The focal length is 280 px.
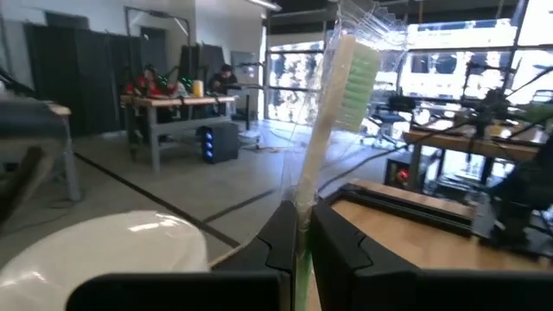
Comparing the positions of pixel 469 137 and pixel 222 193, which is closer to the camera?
pixel 469 137

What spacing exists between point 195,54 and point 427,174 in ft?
11.875

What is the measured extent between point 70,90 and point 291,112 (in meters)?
3.787

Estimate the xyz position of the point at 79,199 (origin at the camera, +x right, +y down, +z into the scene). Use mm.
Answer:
(-1902, 400, 2658)

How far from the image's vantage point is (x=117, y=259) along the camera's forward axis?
152 millimetres

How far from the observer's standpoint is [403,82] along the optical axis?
4.420 m

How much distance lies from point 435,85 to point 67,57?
5.613m

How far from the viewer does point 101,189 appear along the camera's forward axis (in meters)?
2.900

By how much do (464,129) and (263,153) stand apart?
9.726 feet

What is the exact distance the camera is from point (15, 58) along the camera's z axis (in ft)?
12.982

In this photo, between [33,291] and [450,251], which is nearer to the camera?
[33,291]

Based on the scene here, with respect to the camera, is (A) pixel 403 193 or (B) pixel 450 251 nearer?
(B) pixel 450 251

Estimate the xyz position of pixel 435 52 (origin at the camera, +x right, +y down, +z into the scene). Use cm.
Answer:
(232.2, -157.0, 410.5)

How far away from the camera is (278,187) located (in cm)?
314.0

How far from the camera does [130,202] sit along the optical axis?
265.0cm

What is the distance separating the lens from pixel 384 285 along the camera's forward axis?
0.151ft

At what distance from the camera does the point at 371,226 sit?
62.6 centimetres

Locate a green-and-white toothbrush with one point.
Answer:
(341,96)
